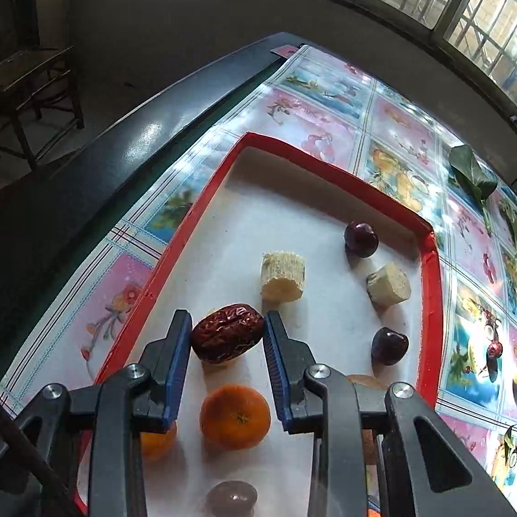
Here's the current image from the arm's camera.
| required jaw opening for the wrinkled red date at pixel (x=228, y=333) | 2.1 cm |
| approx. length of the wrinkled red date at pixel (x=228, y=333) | 3.1 cm |
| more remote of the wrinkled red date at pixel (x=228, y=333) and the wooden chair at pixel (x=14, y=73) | the wooden chair |
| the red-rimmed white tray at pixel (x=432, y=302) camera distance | 18.6 cm |
